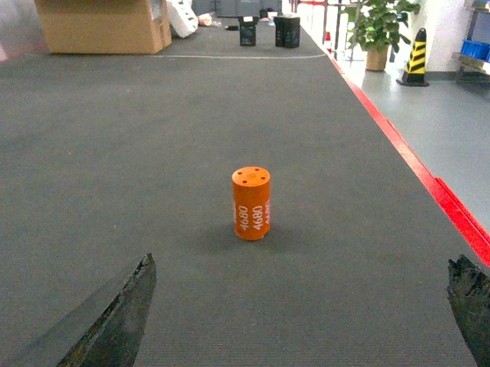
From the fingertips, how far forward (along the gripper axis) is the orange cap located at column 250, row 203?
approx. 9.9 in
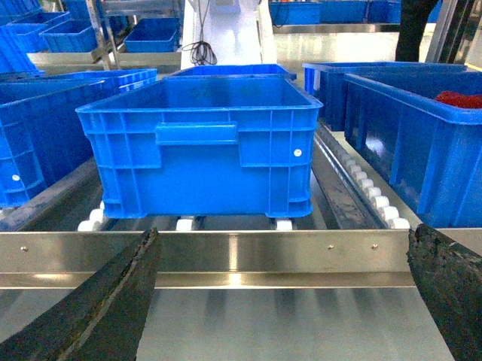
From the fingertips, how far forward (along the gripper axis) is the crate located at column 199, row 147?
approx. 11.3 in
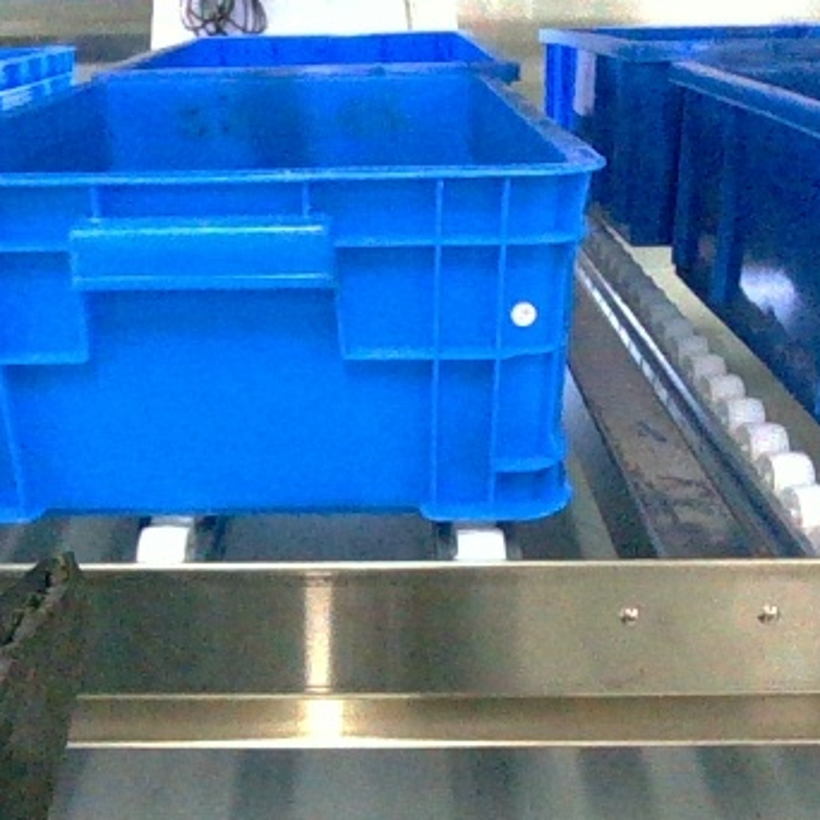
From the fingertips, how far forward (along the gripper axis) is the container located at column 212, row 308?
approx. 11.3 in
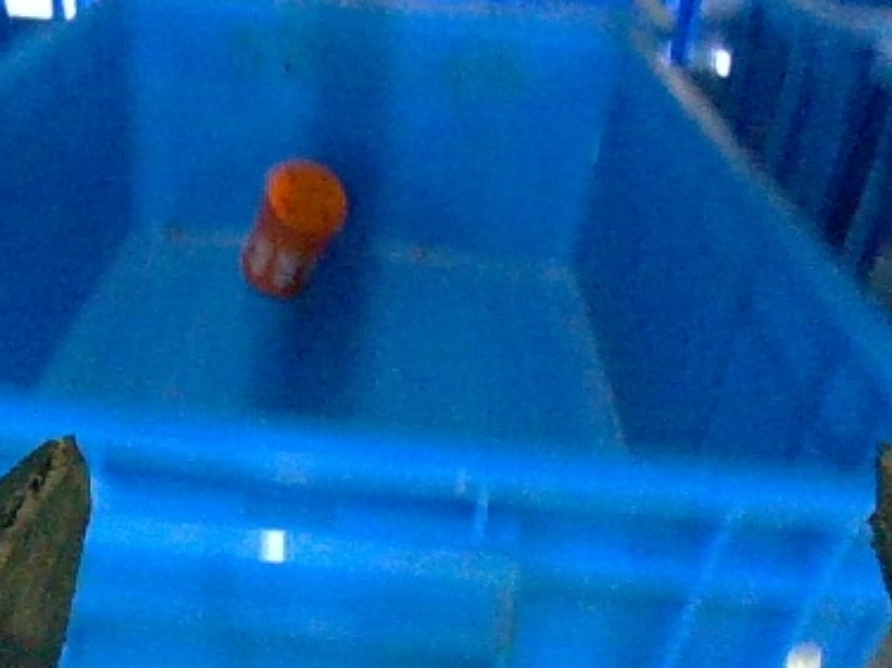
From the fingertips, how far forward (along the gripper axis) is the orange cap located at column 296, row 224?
approx. 16.1 in
